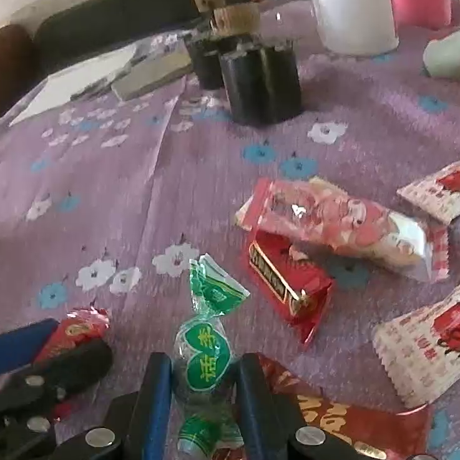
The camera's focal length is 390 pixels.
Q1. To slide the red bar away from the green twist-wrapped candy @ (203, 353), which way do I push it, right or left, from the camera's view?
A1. Right.

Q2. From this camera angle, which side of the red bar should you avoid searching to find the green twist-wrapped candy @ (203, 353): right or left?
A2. Right.

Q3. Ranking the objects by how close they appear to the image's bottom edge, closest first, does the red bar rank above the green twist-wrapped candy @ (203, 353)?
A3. No.

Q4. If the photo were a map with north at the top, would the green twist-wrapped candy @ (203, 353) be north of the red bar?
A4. No.

